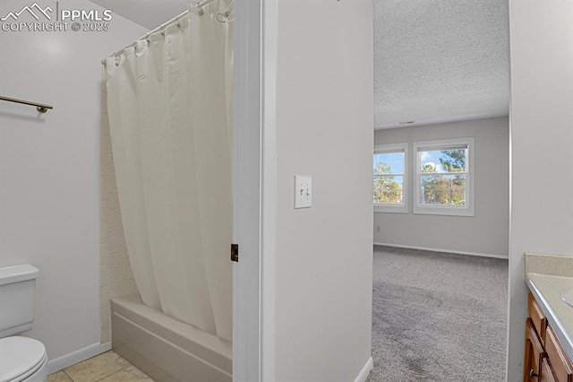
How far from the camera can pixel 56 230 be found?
200 centimetres

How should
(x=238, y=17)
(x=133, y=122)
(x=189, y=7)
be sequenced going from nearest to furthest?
1. (x=238, y=17)
2. (x=189, y=7)
3. (x=133, y=122)

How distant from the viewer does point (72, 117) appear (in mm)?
2062

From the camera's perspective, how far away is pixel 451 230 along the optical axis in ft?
18.1

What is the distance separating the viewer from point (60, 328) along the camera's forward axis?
2008 millimetres

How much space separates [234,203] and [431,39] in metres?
2.54

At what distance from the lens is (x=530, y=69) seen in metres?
1.34

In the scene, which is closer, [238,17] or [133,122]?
[238,17]

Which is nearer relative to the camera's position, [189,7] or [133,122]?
[189,7]

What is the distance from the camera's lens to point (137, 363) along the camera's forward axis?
199cm

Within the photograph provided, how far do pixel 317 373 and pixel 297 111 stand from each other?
112 centimetres

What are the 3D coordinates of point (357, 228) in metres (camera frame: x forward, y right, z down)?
(1.71, 0.40, 0.21)

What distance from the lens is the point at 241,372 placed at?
1037 millimetres

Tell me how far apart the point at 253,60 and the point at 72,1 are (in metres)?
1.86

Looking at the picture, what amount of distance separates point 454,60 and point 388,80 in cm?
75

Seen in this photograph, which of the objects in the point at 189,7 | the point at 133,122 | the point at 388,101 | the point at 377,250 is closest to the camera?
the point at 189,7

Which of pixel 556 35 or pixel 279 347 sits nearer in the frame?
pixel 279 347

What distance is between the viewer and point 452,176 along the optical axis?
552 cm

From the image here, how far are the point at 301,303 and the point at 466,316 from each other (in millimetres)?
2377

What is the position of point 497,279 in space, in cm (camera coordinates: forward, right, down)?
(392, 274, 115)

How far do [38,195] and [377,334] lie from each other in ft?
8.59

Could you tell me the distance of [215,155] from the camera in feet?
5.12

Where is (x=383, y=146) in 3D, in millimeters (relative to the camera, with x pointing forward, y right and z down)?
(6234, 2006, -915)
